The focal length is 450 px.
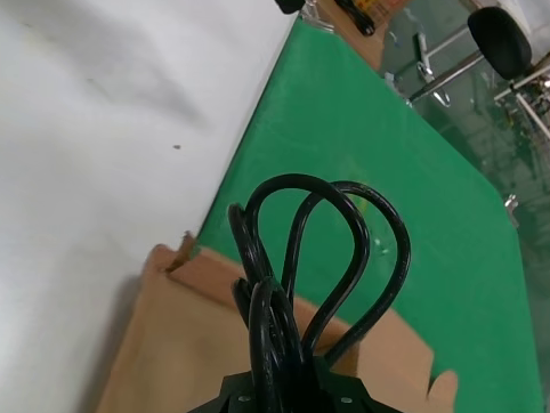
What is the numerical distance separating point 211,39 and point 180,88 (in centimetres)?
10.6

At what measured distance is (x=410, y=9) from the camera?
3.58 m

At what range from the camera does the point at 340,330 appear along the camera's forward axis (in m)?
0.40

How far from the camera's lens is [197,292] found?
371 millimetres

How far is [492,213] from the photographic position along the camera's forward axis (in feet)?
2.78

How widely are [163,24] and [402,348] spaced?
435 millimetres

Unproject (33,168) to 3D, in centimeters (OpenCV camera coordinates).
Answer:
(-18.7, -3.0, 33.8)

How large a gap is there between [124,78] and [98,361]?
0.27 metres

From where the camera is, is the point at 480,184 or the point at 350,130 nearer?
the point at 350,130

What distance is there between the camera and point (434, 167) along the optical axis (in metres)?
0.77

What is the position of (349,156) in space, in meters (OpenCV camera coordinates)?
(0.102, -0.068, 0.619)

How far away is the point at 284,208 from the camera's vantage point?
1.607 ft

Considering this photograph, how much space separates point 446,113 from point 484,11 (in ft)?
4.34

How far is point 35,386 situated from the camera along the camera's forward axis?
0.914 feet

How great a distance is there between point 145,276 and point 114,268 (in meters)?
0.04

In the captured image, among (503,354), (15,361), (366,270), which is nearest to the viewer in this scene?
(15,361)

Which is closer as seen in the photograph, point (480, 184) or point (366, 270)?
point (366, 270)

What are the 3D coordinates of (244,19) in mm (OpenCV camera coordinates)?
(-41, -252, 603)

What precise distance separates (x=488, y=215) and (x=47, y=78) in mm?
760

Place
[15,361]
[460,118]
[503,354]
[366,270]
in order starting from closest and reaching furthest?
[15,361], [366,270], [503,354], [460,118]

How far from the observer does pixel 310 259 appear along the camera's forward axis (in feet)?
1.59

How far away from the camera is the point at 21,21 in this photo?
1.264 feet

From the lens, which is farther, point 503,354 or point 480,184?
point 480,184
